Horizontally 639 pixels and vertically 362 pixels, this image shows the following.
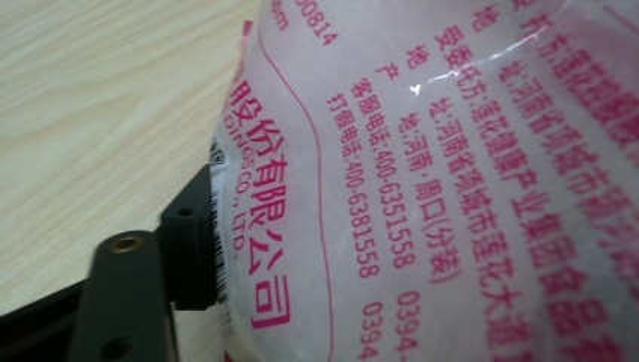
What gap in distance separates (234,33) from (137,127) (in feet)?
0.201

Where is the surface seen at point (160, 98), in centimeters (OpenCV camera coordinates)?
(-6.4, -3.3, 13.2)

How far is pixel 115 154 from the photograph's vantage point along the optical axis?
119mm

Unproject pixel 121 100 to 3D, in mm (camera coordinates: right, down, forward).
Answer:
(-80, -33, 131)

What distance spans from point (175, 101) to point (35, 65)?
0.068 meters

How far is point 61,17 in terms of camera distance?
6.09 inches

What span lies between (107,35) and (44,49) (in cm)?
2.7

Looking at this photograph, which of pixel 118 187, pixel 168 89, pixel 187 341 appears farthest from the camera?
pixel 168 89

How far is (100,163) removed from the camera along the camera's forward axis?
0.386 ft

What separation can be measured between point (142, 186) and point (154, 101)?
38 millimetres

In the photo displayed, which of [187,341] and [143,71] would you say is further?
[143,71]

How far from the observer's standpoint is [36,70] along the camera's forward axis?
5.46 inches

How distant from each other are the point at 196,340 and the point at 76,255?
49mm

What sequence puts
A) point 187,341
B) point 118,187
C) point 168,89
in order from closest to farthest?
point 187,341 → point 118,187 → point 168,89

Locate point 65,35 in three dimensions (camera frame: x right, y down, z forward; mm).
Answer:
(-117, -67, 149)

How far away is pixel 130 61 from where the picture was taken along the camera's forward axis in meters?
0.141

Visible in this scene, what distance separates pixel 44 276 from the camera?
0.325 feet

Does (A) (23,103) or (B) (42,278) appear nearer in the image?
(B) (42,278)

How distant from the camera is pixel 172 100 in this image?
0.131 meters

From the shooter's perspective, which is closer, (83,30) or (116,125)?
(116,125)

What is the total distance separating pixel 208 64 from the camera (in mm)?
141

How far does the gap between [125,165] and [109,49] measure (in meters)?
0.065

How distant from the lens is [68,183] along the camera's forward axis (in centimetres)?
11.4
